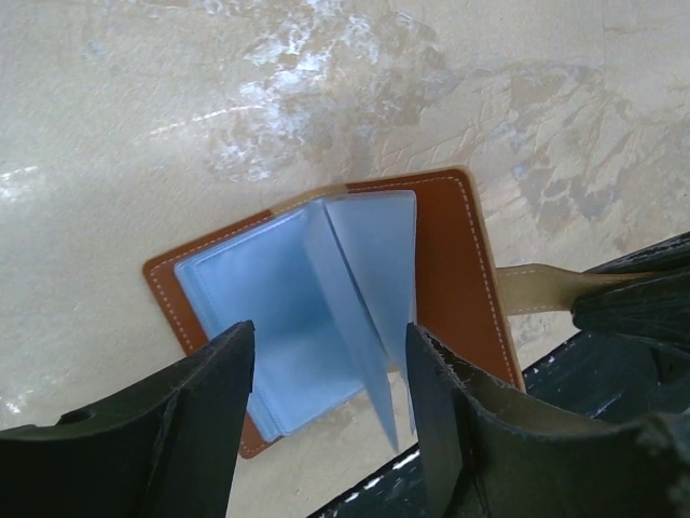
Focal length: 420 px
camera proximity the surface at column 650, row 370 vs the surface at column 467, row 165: the surface at column 467, row 165
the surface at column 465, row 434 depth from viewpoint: 0.074 m
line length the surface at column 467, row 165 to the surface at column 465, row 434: 0.174 m
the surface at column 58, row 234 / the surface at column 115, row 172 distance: 0.031 m
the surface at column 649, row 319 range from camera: 0.124 m
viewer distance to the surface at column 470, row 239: 0.147 m
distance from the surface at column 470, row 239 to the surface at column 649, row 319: 0.058 m
